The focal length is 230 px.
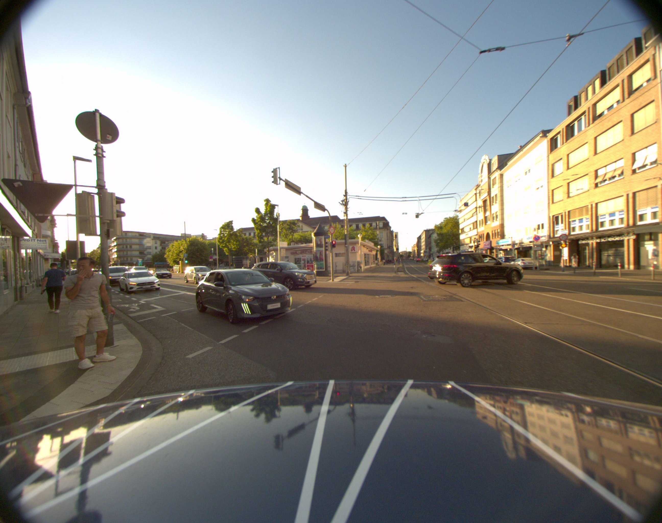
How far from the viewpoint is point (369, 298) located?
981 cm

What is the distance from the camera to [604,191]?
2117 cm

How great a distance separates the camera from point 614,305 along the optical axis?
7259 millimetres

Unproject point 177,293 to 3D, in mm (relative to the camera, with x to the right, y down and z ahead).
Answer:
(-9825, 1873, 14764)

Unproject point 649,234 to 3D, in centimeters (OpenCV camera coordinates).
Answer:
(2428, -227, 1778)

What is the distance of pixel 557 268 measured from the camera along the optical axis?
26.1 metres

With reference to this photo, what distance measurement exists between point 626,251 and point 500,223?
24486mm

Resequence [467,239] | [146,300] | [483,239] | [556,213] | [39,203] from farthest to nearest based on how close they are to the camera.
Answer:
[467,239] → [483,239] → [556,213] → [146,300] → [39,203]

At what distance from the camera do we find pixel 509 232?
1581 inches

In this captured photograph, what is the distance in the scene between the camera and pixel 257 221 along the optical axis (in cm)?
2396

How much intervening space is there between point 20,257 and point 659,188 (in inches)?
1584

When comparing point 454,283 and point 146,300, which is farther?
point 146,300

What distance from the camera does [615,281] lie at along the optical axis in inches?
555

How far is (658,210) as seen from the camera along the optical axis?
54.9ft

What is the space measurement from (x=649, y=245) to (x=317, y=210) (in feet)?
89.4

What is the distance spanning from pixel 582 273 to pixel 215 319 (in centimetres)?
2721

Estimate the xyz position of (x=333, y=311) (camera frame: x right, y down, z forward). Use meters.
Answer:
(0.05, 1.61, 7.91)

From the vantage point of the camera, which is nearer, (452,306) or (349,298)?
(452,306)

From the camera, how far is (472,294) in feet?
33.2

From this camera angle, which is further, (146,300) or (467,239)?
(467,239)

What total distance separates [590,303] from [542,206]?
31.4 m

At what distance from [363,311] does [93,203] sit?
7052mm

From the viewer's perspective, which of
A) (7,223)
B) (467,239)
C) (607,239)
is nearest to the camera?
(7,223)
